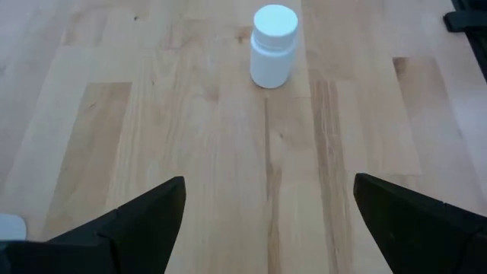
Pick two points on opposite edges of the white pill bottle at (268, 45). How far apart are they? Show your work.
Actual size ≈ 3.9 cm
Edge pixels: (251, 45), (296, 47)
Size in pixels = √((296 - 251)² + (47 - 45)²) = 45 px
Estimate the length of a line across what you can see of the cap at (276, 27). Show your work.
Actual size ≈ 3.4 cm
Edge pixels: (254, 27), (297, 27)
Size in pixels = 297 - 254 = 43 px
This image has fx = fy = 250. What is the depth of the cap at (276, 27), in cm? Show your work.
Depth = focal length · actual size / size in pixels = 250 · 3.4 / 43 = 19.8 cm
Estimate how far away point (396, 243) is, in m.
0.081
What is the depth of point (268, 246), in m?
0.198
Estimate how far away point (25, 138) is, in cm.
23.6
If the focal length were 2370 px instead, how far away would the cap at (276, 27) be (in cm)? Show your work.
Depth = focal length · actual size / size in pixels = 2370 · 3.4 / 43 = 187.4 cm
